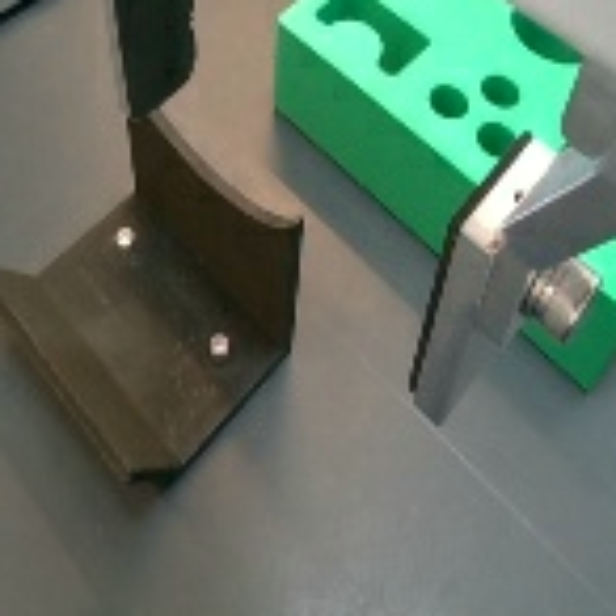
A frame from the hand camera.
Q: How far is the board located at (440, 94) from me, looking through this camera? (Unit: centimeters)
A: 38.1cm
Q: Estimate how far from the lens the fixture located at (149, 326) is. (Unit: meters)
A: 0.335m
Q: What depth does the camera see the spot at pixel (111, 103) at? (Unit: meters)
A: 0.421m
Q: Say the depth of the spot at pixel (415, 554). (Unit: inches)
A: 11.8in
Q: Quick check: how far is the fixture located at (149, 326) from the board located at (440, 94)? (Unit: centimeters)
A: 18.9cm
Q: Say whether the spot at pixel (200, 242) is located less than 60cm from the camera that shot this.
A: yep
